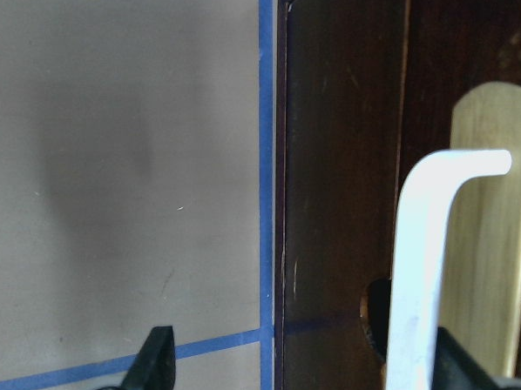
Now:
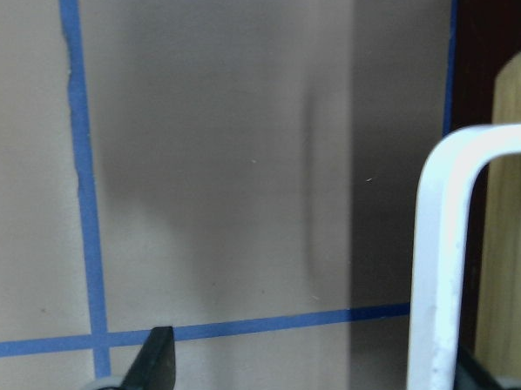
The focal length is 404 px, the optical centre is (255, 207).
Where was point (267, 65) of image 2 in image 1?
[46, 83]
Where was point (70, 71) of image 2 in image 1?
out of view
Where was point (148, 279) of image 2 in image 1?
out of view
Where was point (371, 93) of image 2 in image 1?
[177, 115]
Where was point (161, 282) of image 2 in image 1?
out of view
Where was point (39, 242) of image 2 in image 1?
out of view
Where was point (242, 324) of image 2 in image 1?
[38, 377]
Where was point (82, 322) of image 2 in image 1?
out of view
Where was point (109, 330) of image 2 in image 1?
out of view
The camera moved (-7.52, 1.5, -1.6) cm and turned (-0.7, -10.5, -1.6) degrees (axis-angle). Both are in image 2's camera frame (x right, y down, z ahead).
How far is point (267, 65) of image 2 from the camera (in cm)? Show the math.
Match in image 1: (46, 83)
Lens distortion: small
Without the rotation = (46, 83) rotated by (0.7, 10.5, 1.6) degrees = (135, 82)
Shift in x = 135 − 267 = -132 px
Pixels from centre = 135 − 255 = -120 px
Depth = (focal length × move right − pixels from centre × move ahead) / shift = (404 × (-7.52) − (-120) × (-1.6)) / (-132) = (-3038.08 − 192) / (-132) = -3230.08 / (-132) = 24.5 cm
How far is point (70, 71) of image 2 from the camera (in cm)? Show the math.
Match in image 1: out of view, so can't triangulate
Depth by eye ≈ 22.2 cm
